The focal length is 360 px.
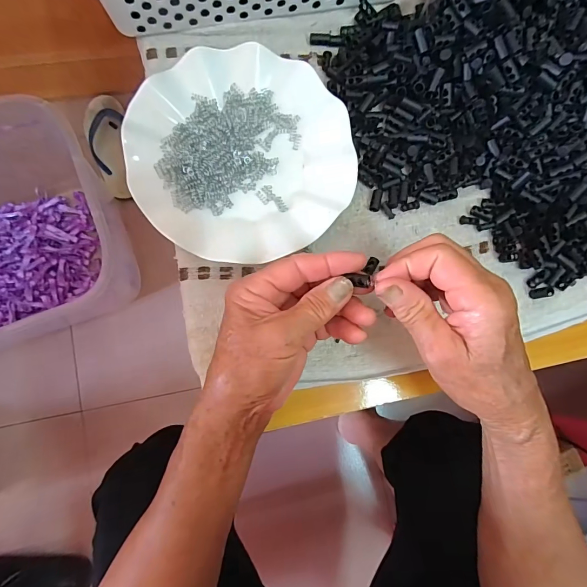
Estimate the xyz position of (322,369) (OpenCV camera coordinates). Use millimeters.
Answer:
(25, 65, 307)

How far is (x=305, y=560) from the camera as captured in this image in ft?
2.356

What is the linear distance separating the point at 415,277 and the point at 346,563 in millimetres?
755

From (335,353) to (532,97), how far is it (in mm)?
272

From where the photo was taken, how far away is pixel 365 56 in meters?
0.318

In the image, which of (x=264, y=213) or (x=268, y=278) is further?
(x=264, y=213)

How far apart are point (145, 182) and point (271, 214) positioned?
0.340ft

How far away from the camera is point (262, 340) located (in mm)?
220

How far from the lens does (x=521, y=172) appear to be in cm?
31.5

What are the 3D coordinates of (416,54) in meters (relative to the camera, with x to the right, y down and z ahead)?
(0.104, -0.202, 0.304)

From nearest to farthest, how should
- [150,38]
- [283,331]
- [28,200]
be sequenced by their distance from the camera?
1. [283,331]
2. [150,38]
3. [28,200]

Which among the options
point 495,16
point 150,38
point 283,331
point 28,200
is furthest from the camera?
point 28,200

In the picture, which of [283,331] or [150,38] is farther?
[150,38]

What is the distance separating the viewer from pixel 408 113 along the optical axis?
0.321 metres

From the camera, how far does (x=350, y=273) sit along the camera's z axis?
245 mm

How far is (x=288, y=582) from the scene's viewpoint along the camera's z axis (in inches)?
27.45

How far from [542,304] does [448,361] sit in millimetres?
176

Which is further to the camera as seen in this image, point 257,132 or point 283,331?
point 257,132

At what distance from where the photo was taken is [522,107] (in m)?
0.306

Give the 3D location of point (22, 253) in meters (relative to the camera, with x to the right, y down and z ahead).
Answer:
(-0.535, -0.079, 0.712)

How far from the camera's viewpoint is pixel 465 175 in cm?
32.6

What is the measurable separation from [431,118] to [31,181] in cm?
77.8

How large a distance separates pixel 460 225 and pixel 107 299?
660 mm
